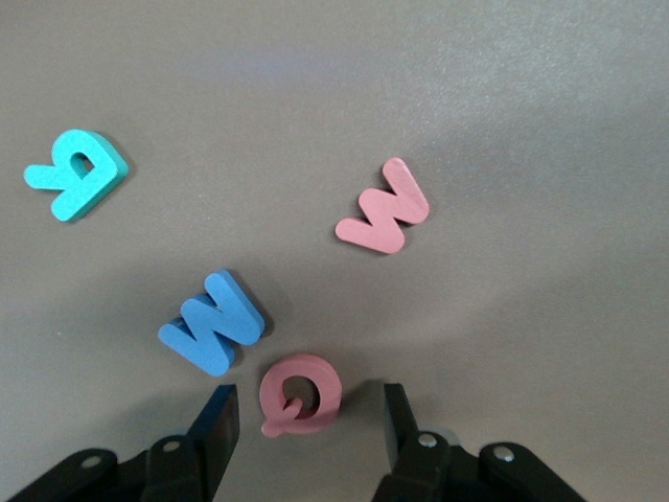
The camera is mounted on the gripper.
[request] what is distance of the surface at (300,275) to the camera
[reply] approximately 16.1 centimetres
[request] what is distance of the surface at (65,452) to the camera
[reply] approximately 18.4 centimetres
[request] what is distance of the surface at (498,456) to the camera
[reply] approximately 10.3 centimetres
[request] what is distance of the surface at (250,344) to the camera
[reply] approximately 15.8 centimetres
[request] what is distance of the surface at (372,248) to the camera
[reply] approximately 14.9 centimetres
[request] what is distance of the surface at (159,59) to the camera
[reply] approximately 15.3 centimetres
